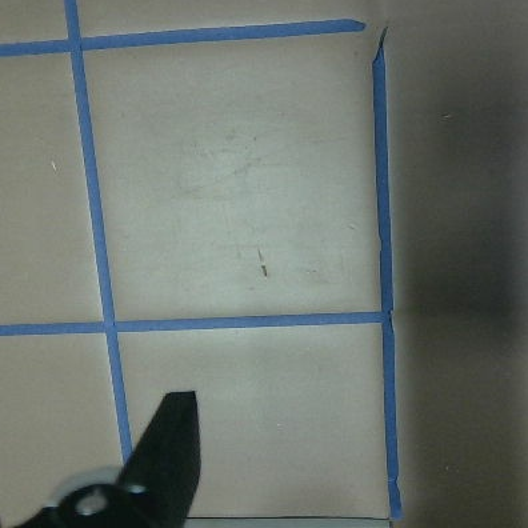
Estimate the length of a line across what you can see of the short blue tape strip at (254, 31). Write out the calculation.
Real span ~ 22.4 cm
Endpoints: (81, 43), (365, 24)
Span in pixels = sqrt((365 - 81)**2 + (43 - 24)**2) = 285 px
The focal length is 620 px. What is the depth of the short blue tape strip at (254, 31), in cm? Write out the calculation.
Distance = focal length * real span / span in pixels = 620 * 22.4 / 285 = 48.7 cm
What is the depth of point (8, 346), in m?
0.544
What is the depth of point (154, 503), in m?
0.110
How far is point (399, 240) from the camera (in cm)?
50.4
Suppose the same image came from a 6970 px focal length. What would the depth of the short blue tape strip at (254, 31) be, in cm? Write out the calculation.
Distance = focal length * real span / span in pixels = 6970 * 22.4 / 285 = 547.8 cm
